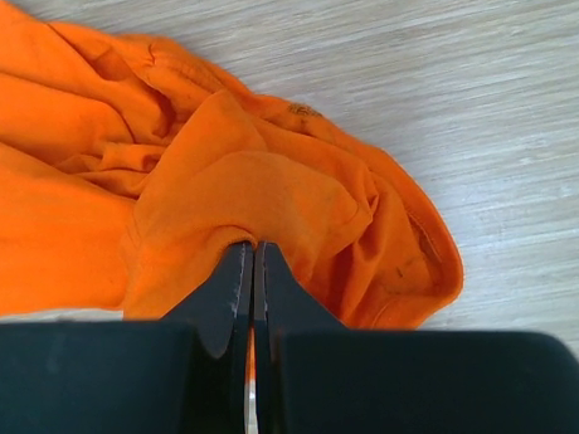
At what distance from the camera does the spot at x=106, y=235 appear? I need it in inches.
The camera is 10.5 inches from the spot at x=106, y=235.
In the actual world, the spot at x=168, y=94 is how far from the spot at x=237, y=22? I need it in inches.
2.4 inches or so.
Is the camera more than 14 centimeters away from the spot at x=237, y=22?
Yes
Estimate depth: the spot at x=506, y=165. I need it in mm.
Close to 276 millimeters.
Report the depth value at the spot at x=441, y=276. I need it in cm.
The spot at x=441, y=276 sits about 26.8 centimeters away.
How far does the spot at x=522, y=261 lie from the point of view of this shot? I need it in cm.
It's roughly 28.1 centimeters from the lens.
